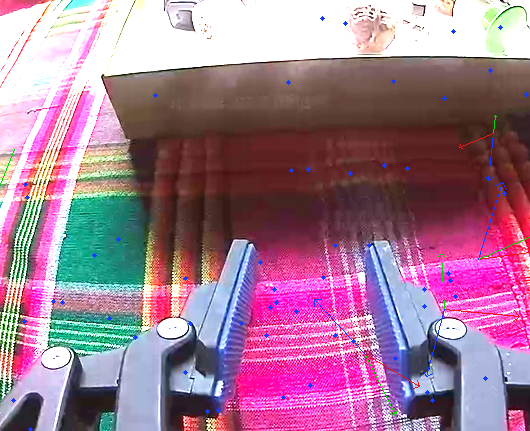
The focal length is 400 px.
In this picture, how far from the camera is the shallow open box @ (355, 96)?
5.8 in
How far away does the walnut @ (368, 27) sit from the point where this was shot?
6.5 in
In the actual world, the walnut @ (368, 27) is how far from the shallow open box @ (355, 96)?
1.9 in
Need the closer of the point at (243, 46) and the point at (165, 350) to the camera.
the point at (165, 350)
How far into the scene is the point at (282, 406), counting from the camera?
4.3 in
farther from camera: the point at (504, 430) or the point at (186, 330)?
the point at (186, 330)
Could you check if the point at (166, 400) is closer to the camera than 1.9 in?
no
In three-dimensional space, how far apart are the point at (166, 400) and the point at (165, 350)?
0.5 in
